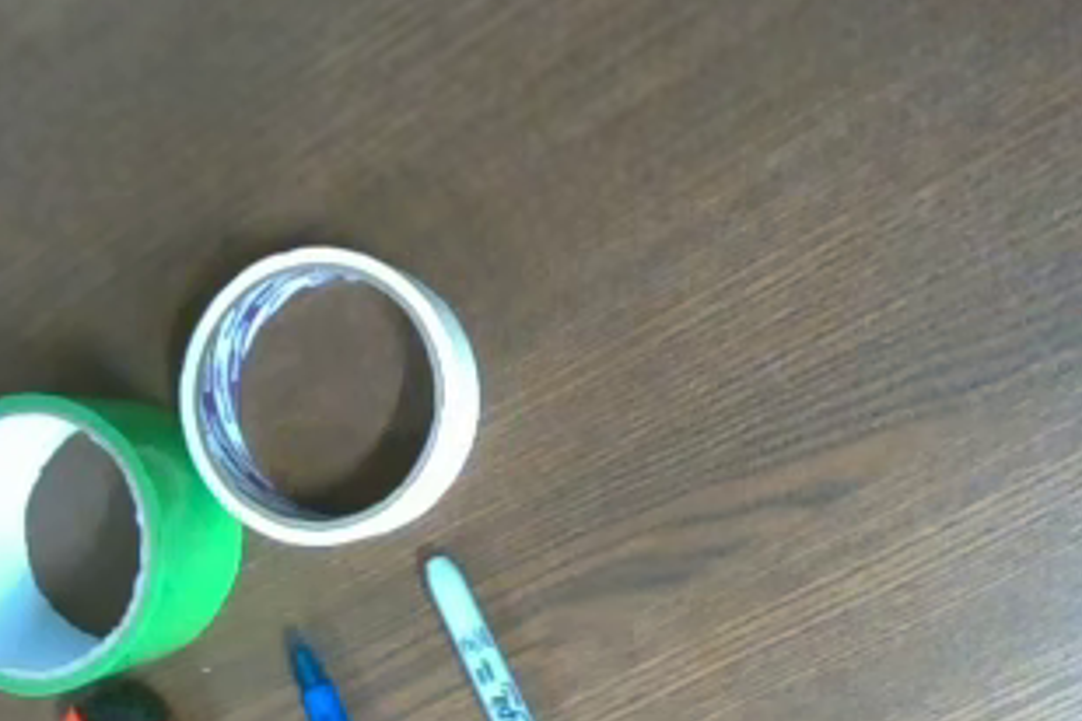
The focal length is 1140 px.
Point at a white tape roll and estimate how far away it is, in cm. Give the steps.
Pixel: (299, 271)
Opposite edges: (194, 334), (460, 467)
Span in pixels = √((460 - 194)² + (467 - 334)²) = 297 px
Real span ≈ 9.3 cm
Depth = focal length · real span / span in pixels = 1140 · 9.3 / 297 = 35.7 cm
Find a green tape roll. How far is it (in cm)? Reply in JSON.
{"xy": [12, 642], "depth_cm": 35.5}
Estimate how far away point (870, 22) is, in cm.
33.5
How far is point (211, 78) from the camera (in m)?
0.384
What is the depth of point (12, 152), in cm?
40.1
